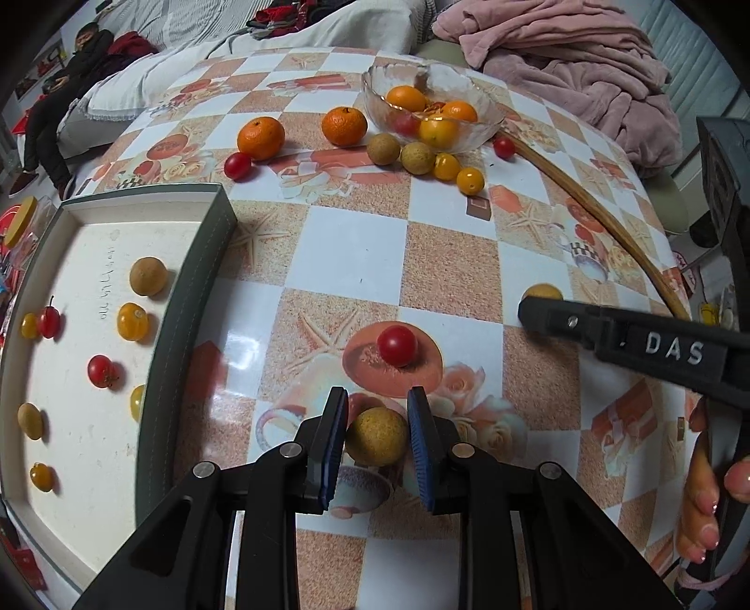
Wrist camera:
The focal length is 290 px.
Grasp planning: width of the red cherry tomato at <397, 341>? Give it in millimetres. ~19 mm.
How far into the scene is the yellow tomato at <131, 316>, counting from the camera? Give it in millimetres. ~118 mm.
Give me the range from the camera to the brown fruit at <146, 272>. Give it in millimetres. ~126 mm.
